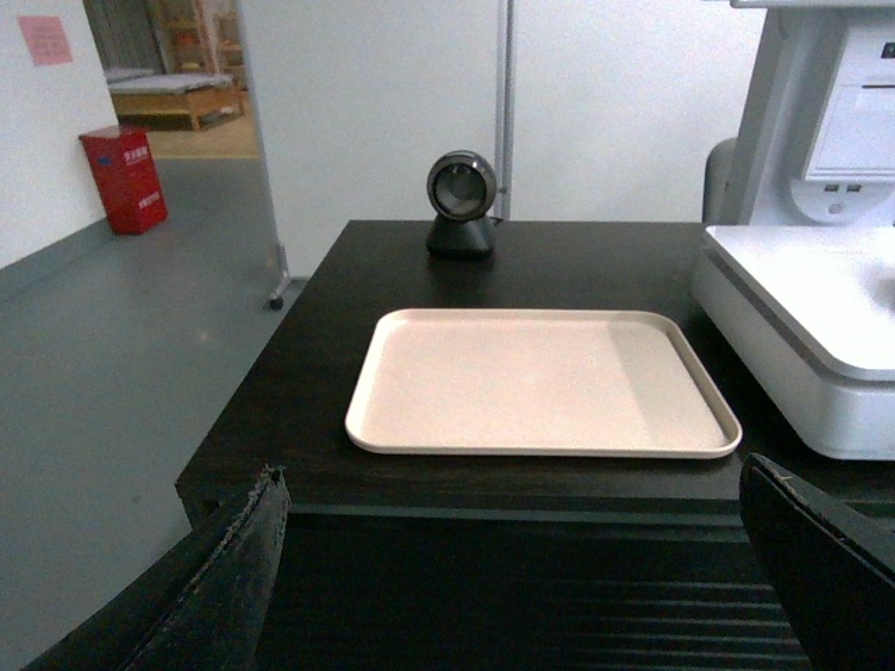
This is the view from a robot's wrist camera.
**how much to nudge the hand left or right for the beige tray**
right by 7.5 cm

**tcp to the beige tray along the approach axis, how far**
34.3 cm

